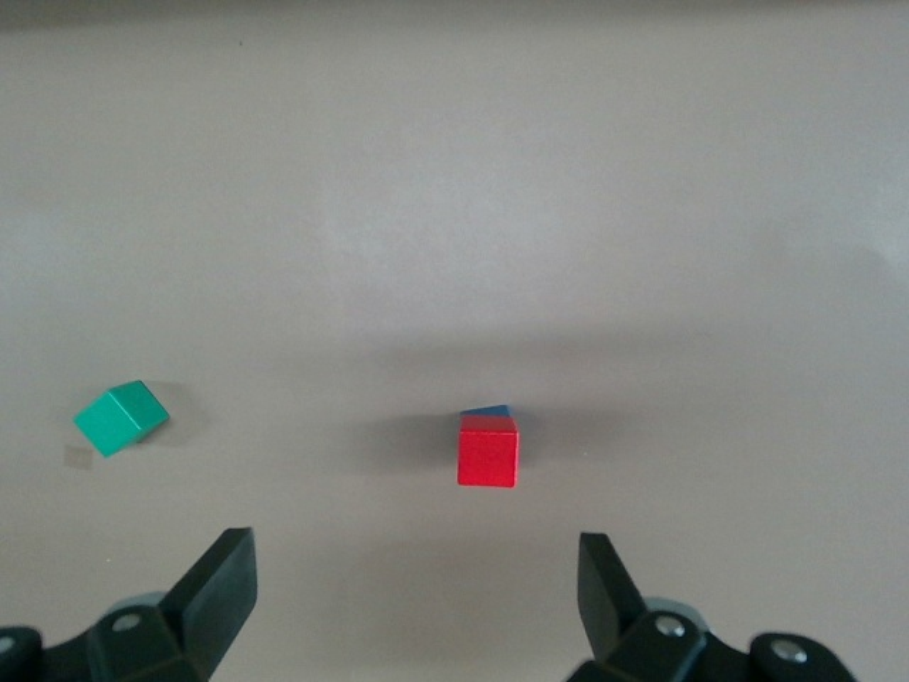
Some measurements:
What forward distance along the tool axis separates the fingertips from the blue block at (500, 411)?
366 mm.

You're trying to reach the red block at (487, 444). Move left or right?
Right.

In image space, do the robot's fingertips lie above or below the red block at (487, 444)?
Below.

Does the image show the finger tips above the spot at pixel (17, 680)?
Yes.

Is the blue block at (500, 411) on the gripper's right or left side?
Right.

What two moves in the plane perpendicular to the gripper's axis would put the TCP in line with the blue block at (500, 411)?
Right 55 mm and down 49 mm.

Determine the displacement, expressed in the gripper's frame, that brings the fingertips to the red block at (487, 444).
Right 38 mm, down 58 mm and forward 290 mm.

